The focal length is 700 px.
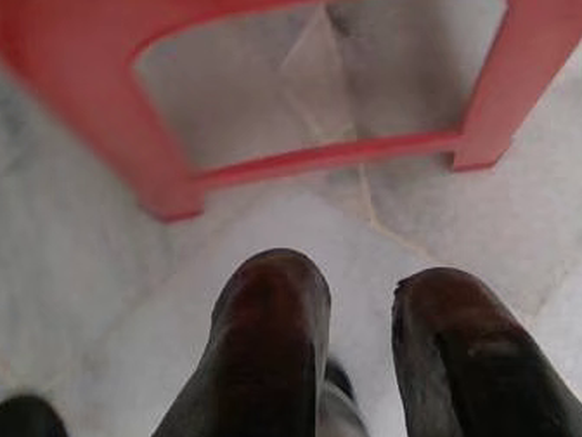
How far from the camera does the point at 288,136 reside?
666 millimetres

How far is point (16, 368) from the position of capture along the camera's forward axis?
2.157 feet

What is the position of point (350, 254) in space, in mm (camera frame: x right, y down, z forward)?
(56, 34, 657)

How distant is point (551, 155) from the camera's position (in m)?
0.659

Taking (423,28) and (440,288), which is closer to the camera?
(440,288)

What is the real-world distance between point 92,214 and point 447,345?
24.59 inches

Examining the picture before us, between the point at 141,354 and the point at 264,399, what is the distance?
0.617 m

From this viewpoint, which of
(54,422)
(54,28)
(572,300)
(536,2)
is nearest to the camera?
(54,28)

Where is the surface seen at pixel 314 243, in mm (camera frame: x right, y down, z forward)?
(21, 24, 659)

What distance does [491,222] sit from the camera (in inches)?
25.81

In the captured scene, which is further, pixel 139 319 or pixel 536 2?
pixel 139 319

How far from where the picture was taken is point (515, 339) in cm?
7.4

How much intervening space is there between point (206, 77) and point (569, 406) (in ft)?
2.076

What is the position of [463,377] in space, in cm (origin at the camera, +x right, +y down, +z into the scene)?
(1.7, 1.6, 6.8)

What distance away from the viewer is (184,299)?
65.7 cm

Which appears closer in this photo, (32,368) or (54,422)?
(54,422)

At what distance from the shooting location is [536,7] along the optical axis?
316mm

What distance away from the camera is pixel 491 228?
0.655 meters

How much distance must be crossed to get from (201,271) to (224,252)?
28 mm

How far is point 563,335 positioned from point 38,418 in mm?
473

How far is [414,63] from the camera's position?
0.666 metres

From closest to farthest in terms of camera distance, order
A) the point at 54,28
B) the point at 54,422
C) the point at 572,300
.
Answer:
the point at 54,28 → the point at 54,422 → the point at 572,300

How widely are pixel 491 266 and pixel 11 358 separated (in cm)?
46.0
